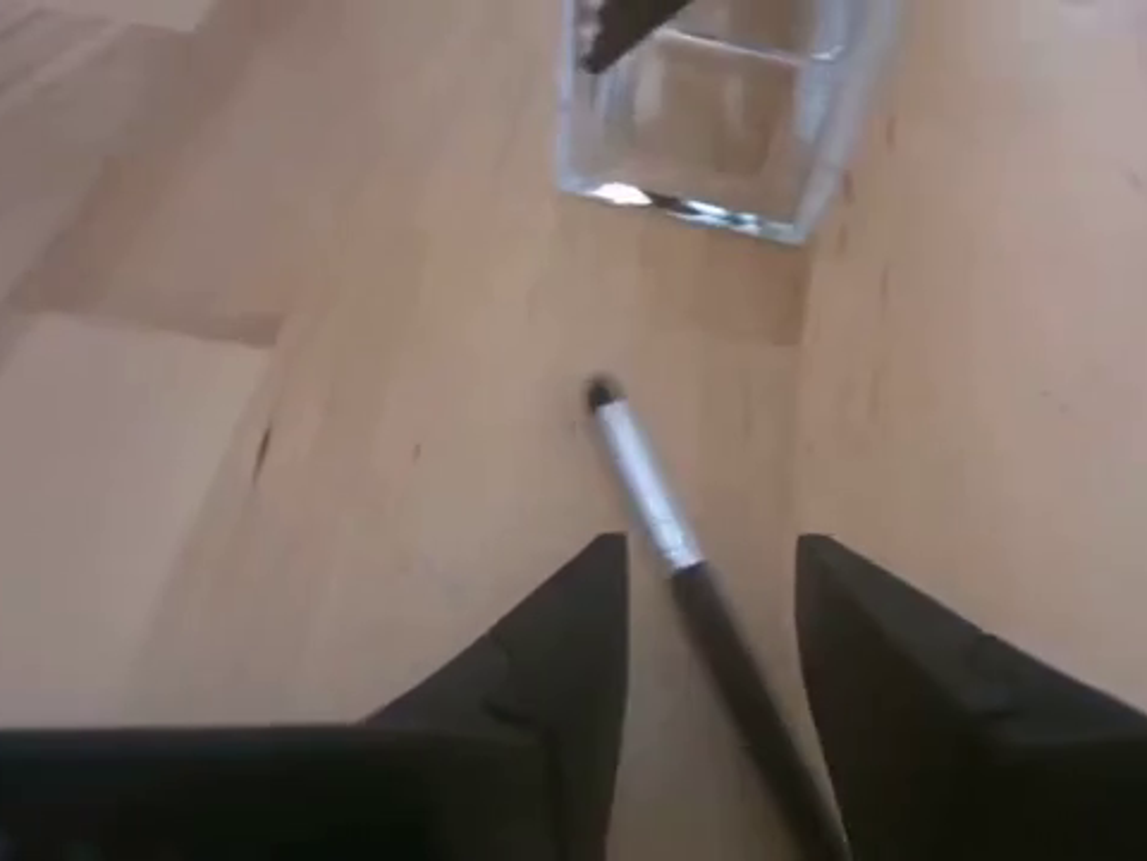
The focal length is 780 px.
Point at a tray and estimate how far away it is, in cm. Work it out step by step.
Location: (713, 120)
Edge pixels: (557, 121), (859, 121)
Apparent size = 859 - 557 = 302 px
Actual size: about 7.1 cm
Distance = focal length * actual size / apparent size = 780 * 7.1 / 302 = 18.3 cm
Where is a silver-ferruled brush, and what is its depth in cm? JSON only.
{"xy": [653, 505], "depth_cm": 12.8}
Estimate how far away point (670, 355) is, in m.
0.14
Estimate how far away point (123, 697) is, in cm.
10.6
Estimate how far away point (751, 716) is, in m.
0.11
